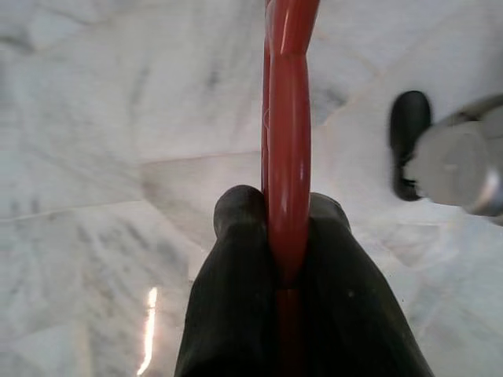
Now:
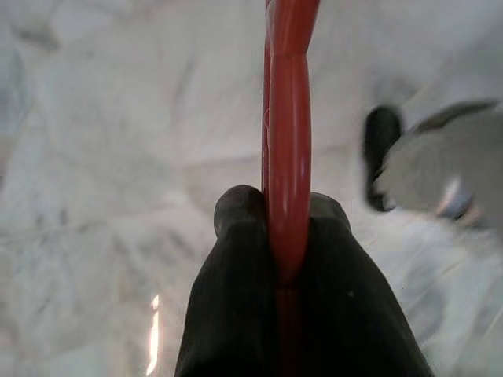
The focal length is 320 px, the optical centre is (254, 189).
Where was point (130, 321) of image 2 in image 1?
[92, 306]
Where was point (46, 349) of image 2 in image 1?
[17, 329]
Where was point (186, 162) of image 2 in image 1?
[141, 160]
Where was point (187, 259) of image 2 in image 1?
[142, 249]
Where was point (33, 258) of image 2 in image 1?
[8, 242]
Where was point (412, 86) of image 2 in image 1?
[340, 96]
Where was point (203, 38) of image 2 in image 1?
[157, 46]
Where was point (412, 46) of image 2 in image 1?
[340, 60]
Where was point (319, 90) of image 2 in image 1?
[257, 98]
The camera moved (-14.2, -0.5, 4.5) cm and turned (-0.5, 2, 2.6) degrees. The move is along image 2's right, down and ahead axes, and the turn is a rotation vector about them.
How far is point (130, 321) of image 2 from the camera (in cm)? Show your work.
In image 1: (92, 306)
Lens distortion: small
Without the rotation = (92, 306) rotated by (0.5, -2, -2.6) degrees = (84, 313)
Parallax in x = 84 - 130 = -46 px
Pixels from centre = 84 - 254 = -170 px
Depth = (focal length * move right - pixels from centre * move ahead) / parallax = (320 * (-14.2) - (-170) * 4.5) / (-46) = (-4544 - (-765)) / (-46) = -3779 / (-46) = 82.2 cm
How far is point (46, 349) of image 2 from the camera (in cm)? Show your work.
In image 1: (17, 329)
Lens distortion: small
Without the rotation = (17, 329) rotated by (0.5, -2, -2.6) degrees = (7, 340)
Parallax in x = 7 - 46 = -39 px
Pixels from centre = 7 - 254 = -247 px
Depth = (focal length * move right - pixels from centre * move ahead) / parallax = (320 * (-14.2) - (-247) * 4.5) / (-39) = (-4544 - (-1111.5)) / (-39) = -3432.5 / (-39) = 88.0 cm
